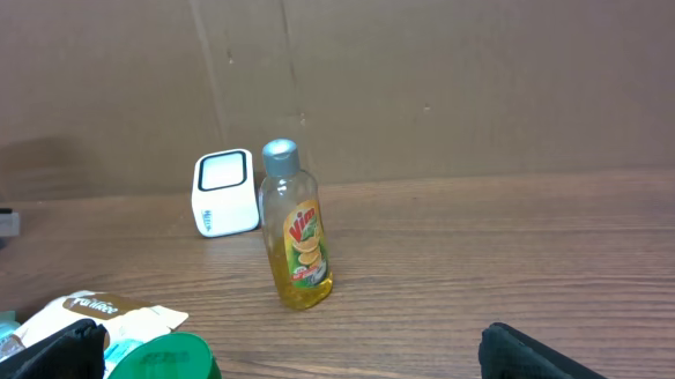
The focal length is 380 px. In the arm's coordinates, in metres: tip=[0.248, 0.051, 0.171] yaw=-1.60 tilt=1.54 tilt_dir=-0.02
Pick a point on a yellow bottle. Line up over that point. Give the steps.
Yellow bottle: at (288, 193)
Going straight down, the gripper lands: below the image
Gap right in the image ≈ -0.023 m
Gap up in the image ≈ 0.229 m
Image right, in the arm's axes = (cos(yaw), sin(yaw)) = (cos(-1.60), sin(-1.60)) = (-0.029, -1.000)
Image up, in the arm's axes = (-sin(yaw), cos(yaw)) = (1.000, -0.029)
Move = gap right × image right + gap up × image up = -0.023 × (-0.029, -1.000) + 0.229 × (1.000, -0.029) = (0.230, 0.016) m
Target = tip + move = (0.248, 0.051) + (0.230, 0.016) = (0.478, 0.067) m
Length of the move = √(0.230² + 0.016²) = 0.231 m
Lined up before the move (within 0.02 m)? 0.231 ≥ 0.02, so no
